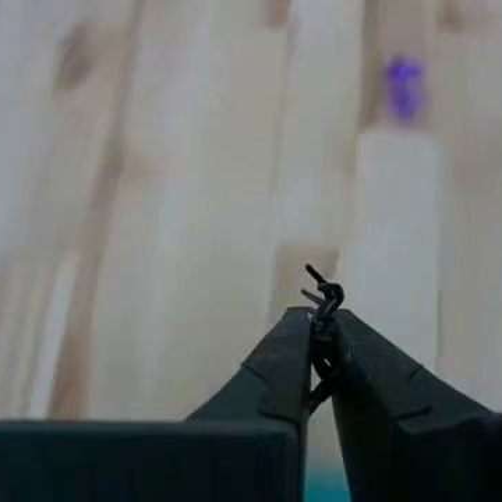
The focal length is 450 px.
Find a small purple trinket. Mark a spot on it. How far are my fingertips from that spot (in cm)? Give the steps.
Where the fingertips would meet: pixel (320, 333), depth ≈ 11.0 cm
Small purple trinket: pixel (405, 71), depth ≈ 26.0 cm
Ahead = object depth − fingertip depth = 26.0 − 11.0 = 15.0 cm
Right of the fingertips ≈ 6.3 cm
Down from the fingertips ≈ -12.5 cm
Distance = √(ahead² + right² + down²) = √(15.0² + 6.3² + (-12.5)²) = 20.5 cm
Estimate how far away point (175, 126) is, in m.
0.239
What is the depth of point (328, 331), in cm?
9.5
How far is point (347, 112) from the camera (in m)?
0.250
